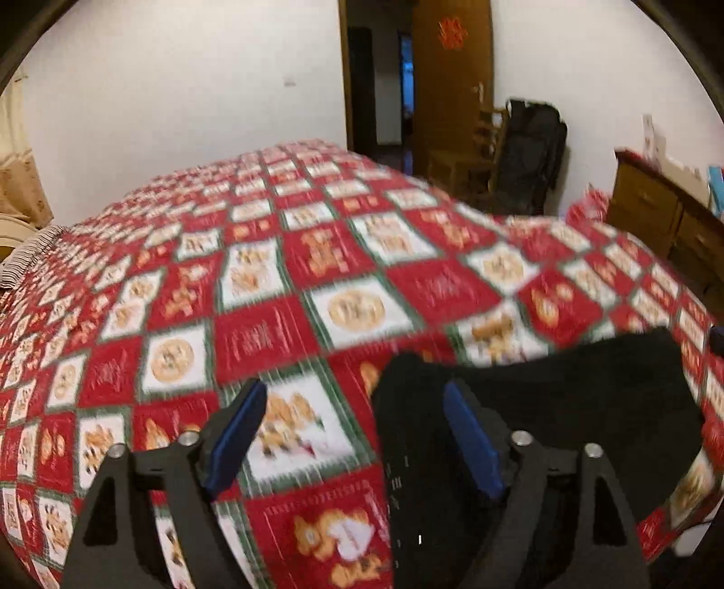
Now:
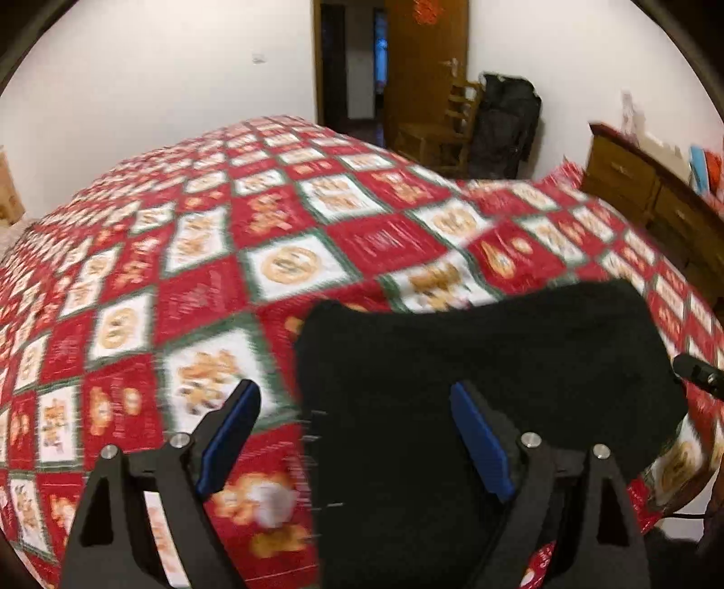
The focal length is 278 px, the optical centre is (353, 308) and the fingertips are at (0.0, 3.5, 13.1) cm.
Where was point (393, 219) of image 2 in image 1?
[448, 264]
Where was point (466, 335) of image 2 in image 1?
[521, 384]
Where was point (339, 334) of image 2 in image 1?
[416, 385]
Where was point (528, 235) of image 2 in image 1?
[569, 281]
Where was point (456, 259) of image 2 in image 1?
[509, 308]
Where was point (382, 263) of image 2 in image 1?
[443, 312]
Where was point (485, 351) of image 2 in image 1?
[541, 401]
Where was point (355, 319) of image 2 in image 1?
[429, 370]
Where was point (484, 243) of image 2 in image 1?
[533, 291]
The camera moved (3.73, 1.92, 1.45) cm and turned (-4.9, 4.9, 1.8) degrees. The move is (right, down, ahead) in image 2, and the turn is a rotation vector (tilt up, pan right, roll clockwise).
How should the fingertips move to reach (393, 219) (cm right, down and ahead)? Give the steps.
Same point in image 1: (448, 264)
Lens distortion: too large to triangulate
Depth ≈ 30.4 cm
Right of the camera ≈ 4.6 cm
Down from the camera ≈ -10.2 cm
Offset = (right, down, depth) − fingertips = (4.6, -10.2, 30.4) − (0.0, 3.5, 13.1) = (4.6, -13.7, 17.3) cm
Would closing now pinch that exact spot? no
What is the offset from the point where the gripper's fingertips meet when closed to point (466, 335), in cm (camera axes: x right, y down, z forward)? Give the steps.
Same point in image 1: (521, 384)
Lens distortion: too large to triangulate
Depth ≈ 15.4 cm
Right of the camera ≈ 6.7 cm
Down from the camera ≈ 1.6 cm
Offset = (right, down, depth) − fingertips = (6.7, 1.6, 15.4) − (0.0, 3.5, 13.1) = (6.7, -1.9, 2.3) cm
Would closing now pinch that exact spot? no
